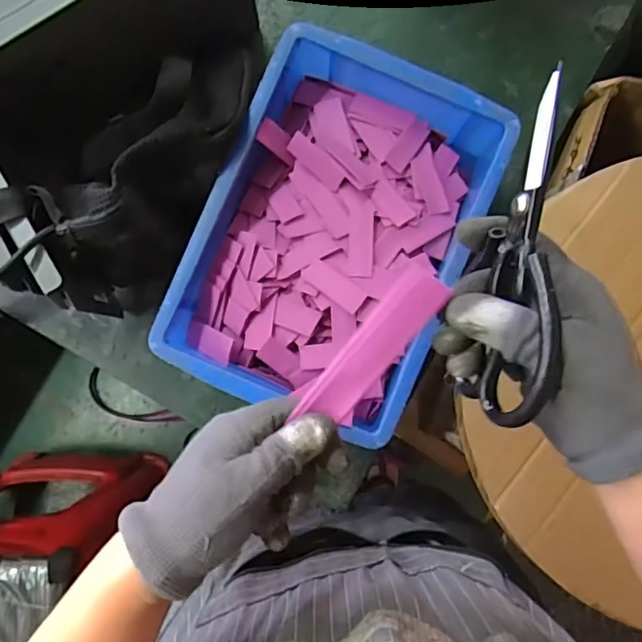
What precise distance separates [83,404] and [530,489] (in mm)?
1072

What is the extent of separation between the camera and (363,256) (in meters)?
0.466

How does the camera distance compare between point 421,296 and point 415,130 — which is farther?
point 415,130

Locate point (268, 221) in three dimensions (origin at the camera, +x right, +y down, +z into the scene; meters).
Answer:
(-0.046, -0.087, 0.492)

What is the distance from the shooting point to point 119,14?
48.2 cm

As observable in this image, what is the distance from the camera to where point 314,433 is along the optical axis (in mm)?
303

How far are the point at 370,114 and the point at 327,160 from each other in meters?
0.058

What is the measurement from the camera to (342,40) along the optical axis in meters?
0.453

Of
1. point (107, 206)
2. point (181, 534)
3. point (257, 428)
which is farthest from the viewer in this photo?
point (107, 206)

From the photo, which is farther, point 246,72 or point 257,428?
point 246,72

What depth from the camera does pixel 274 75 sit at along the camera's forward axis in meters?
0.452

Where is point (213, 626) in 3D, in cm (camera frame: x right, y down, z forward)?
(-7.2, 20.6, 38.0)

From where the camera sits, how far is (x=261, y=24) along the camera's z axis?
1.774 ft

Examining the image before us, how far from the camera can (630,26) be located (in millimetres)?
891

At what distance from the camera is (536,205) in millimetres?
272

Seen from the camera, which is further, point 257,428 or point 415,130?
point 415,130

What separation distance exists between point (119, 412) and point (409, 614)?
107.4 centimetres

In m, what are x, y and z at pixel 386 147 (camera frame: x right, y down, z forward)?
(0.056, -0.150, 0.486)

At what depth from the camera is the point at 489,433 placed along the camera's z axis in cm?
45.6

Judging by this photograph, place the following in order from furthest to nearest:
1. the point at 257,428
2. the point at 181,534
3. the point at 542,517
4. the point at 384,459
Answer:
the point at 384,459 → the point at 542,517 → the point at 257,428 → the point at 181,534

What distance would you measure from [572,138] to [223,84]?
33.3 centimetres

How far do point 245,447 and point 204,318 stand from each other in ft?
0.657

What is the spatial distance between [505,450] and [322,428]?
21.2cm
